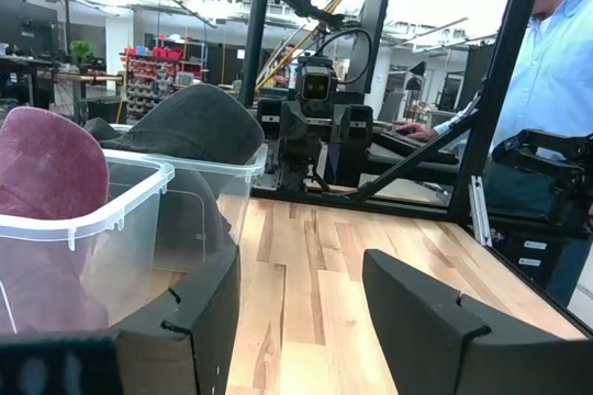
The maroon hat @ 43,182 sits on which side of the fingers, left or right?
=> left
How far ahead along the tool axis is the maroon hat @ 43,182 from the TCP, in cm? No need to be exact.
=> 16 centimeters
